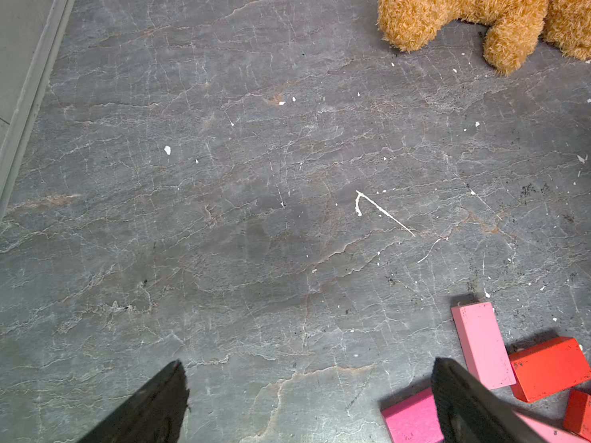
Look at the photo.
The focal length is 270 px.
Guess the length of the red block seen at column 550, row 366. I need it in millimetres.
Roughly 59mm at its longest.
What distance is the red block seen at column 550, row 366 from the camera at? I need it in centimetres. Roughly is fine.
Estimated at 21cm.
